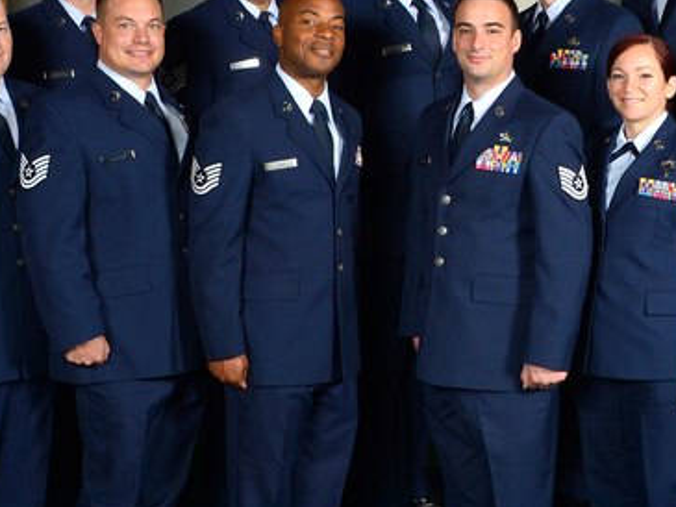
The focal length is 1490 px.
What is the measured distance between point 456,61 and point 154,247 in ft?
3.65

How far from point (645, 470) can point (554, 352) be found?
0.47m

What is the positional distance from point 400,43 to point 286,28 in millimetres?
780

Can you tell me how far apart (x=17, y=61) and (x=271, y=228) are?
1308 mm

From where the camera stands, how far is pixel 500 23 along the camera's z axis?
378 centimetres

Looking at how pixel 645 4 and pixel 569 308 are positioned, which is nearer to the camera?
pixel 569 308

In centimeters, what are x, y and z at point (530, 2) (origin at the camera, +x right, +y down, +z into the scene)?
(74, -96, 567)

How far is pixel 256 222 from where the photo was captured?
3.86 m

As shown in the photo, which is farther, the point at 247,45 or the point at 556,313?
the point at 247,45

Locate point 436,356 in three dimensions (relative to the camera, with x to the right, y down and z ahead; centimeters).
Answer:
(25, 26, 382)

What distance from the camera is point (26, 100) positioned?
13.8ft

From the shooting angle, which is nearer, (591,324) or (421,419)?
(591,324)

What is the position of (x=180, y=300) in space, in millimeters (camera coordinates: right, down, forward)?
(-418, 126, 4031)

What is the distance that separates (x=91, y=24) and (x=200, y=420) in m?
1.30

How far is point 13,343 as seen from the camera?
13.4 ft

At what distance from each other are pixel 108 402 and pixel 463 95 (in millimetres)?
1244

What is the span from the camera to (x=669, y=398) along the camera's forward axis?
3.85 metres

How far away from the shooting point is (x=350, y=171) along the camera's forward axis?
4.00 m

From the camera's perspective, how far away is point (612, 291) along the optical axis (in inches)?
151

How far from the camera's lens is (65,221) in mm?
3891

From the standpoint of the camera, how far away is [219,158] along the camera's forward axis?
3.83 metres
